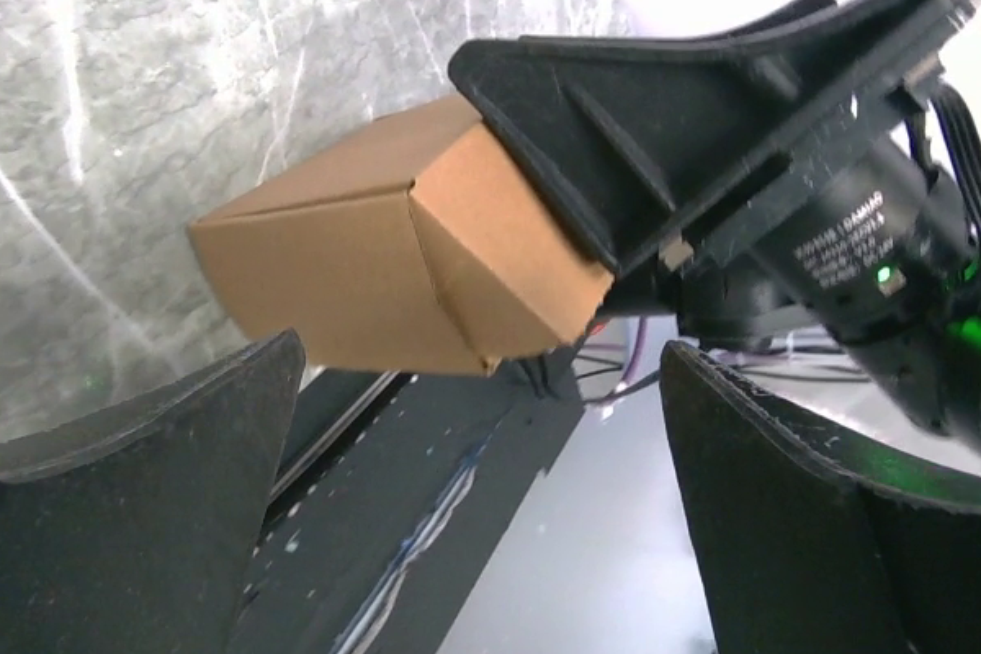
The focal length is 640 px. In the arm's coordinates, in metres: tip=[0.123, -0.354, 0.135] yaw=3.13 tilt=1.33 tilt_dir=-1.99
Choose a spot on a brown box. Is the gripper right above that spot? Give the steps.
Brown box: at (409, 252)
Going straight down, the gripper lands at: (180, 364)
Offset right in the image ≈ -0.001 m
Offset up in the image ≈ 0.026 m
Image right, in the arm's axes = (cos(yaw), sin(yaw)) = (cos(3.13), sin(3.13)) = (-1.000, 0.012)
Image up, in the arm's axes = (-sin(yaw), cos(yaw)) = (-0.012, -1.000)
Move = offset right · image right + offset up · image up = -0.001 · (-1.000, 0.012) + 0.026 · (-0.012, -1.000) = (0.001, -0.026) m
Goal = tip + move = (0.123, -0.354) + (0.001, -0.026) = (0.124, -0.380) m
Distance to move = √(0.001² + (-0.026)²) = 0.026 m
Lined up (within 0.02 m)? 0.026 ≥ 0.02, so no
